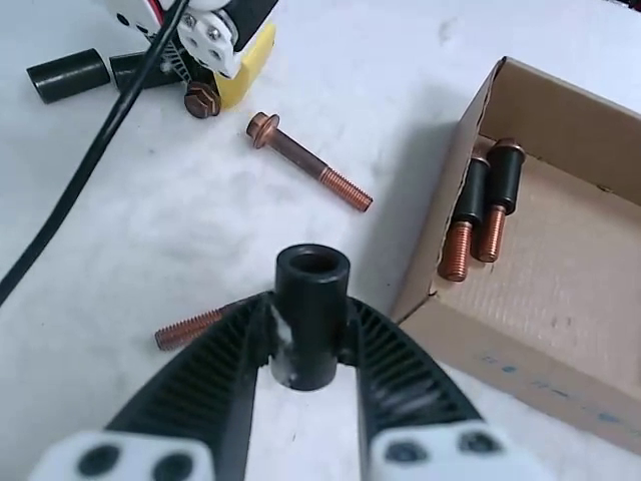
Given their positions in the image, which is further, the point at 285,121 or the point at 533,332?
the point at 285,121

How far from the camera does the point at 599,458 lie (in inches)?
7.86

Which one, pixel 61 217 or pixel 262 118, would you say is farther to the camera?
pixel 262 118

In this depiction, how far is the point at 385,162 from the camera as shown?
10.00 inches

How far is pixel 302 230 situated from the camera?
0.225m

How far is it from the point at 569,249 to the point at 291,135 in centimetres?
16.5

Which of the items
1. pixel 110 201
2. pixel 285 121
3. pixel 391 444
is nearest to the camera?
pixel 391 444

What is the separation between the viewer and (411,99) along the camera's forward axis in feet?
0.918

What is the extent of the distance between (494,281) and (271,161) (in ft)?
0.431

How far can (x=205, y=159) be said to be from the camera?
234mm

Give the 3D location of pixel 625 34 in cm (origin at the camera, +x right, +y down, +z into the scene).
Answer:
(23.4, -16.3, 35.5)

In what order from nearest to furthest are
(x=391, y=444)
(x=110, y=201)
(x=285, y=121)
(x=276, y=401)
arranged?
(x=391, y=444), (x=276, y=401), (x=110, y=201), (x=285, y=121)

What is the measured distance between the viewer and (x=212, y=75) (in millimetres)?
236

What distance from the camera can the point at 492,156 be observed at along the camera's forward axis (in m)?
0.252

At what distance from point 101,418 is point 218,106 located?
15.7cm

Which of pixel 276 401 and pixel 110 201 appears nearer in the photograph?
pixel 276 401

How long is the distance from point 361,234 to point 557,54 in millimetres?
220

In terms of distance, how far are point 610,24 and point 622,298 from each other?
0.243 metres

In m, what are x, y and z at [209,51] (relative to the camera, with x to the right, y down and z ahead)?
(-0.050, -0.079, 0.189)

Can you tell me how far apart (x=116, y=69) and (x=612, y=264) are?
0.282m

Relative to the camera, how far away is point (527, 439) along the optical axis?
19.8cm

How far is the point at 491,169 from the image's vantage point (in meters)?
0.247

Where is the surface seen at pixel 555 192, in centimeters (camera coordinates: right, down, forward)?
(13.2, -2.8, 26.5)
